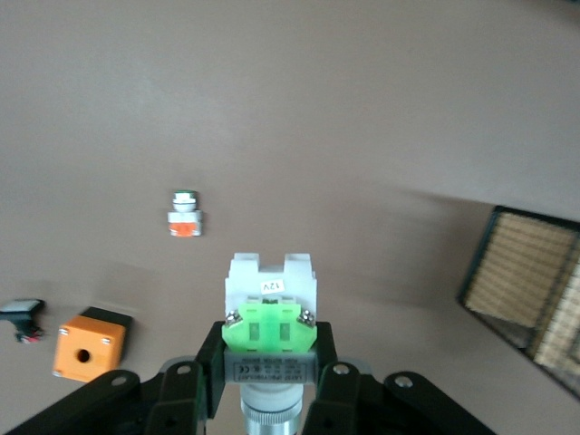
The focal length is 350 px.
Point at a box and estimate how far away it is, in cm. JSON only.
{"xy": [88, 340], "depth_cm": 47.3}
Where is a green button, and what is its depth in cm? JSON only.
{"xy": [270, 313], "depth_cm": 13.5}
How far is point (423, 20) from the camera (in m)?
0.466
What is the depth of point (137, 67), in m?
0.472
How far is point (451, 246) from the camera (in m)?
0.520
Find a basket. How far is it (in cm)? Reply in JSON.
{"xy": [526, 272], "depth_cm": 43.1}
